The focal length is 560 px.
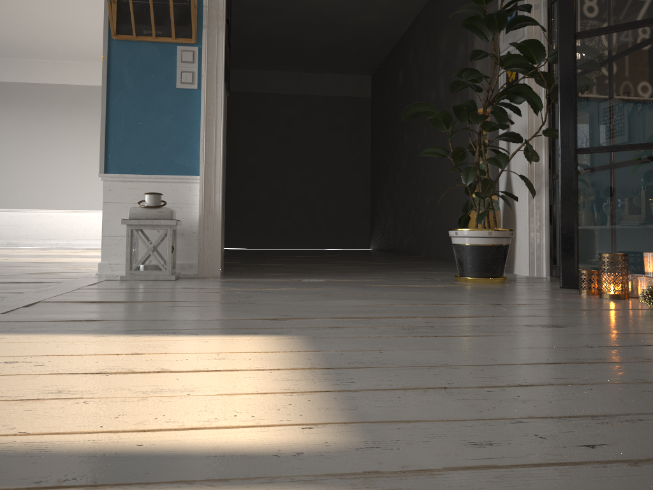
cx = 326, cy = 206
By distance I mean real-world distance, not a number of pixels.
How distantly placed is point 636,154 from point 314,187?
7.21 metres

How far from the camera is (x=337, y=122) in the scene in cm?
965

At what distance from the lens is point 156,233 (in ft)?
10.0

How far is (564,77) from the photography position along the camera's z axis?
271 cm

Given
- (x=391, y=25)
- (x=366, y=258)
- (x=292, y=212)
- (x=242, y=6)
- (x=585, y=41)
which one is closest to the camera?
(x=585, y=41)

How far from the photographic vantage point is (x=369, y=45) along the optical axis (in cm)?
821

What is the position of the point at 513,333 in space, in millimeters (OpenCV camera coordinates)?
(496, 336, 1495)

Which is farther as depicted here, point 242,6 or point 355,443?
point 242,6

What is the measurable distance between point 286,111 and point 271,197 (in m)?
1.47

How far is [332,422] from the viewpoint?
0.77 metres

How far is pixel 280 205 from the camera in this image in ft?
31.0

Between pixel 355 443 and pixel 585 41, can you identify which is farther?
pixel 585 41

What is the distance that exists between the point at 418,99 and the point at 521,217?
350 cm

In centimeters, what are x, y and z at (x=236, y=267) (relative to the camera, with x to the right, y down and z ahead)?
(-67, 45, 418)

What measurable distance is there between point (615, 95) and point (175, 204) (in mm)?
2412

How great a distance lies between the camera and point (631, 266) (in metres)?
2.51

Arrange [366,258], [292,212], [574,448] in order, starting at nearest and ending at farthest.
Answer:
[574,448], [366,258], [292,212]

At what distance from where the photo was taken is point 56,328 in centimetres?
149

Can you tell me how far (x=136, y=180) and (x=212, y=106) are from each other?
0.63m

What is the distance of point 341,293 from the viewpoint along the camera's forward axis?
8.00 feet

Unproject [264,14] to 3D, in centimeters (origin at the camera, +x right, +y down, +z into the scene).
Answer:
(-77, -241, 707)

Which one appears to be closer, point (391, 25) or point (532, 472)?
point (532, 472)

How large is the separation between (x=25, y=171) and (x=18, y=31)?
2.26 meters
